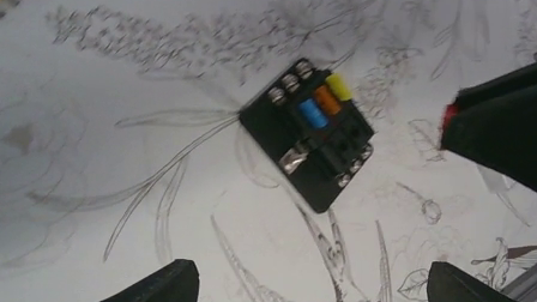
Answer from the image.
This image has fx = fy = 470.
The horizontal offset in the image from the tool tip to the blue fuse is 0.2 inches right.
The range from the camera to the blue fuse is 11.5 inches.
